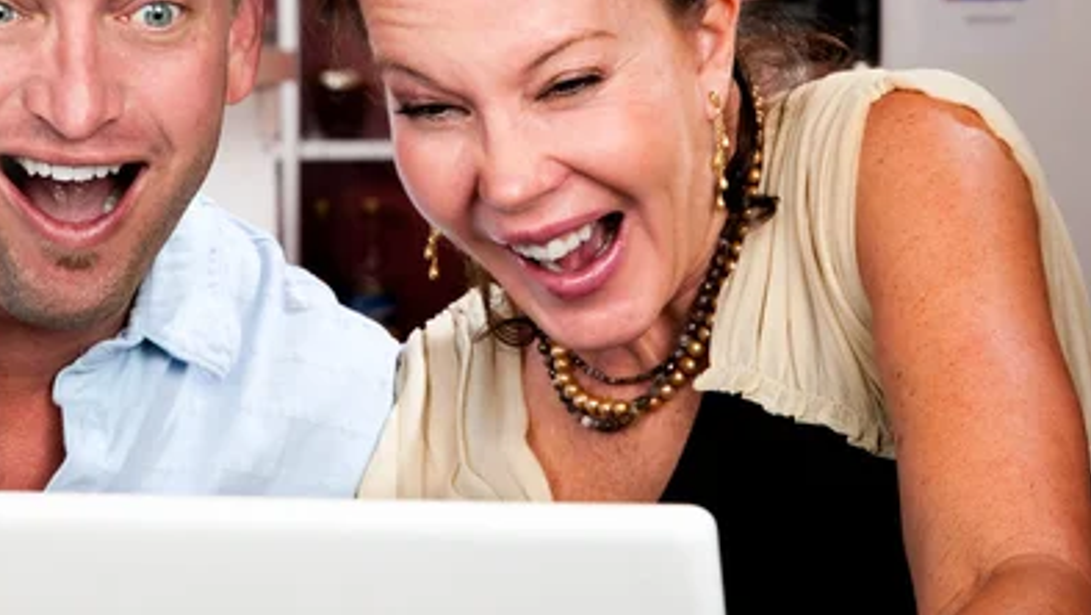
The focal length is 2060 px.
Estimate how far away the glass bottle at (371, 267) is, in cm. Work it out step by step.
Opposite edges: (364, 198), (380, 323)
True span ≈ 36.1 cm
Span in pixels = √((380 − 364)² + (323 − 198)²) = 126 px
Depth = focal length × true span ÷ span in pixels = 2060 × 36.1 ÷ 126 = 590.2 cm
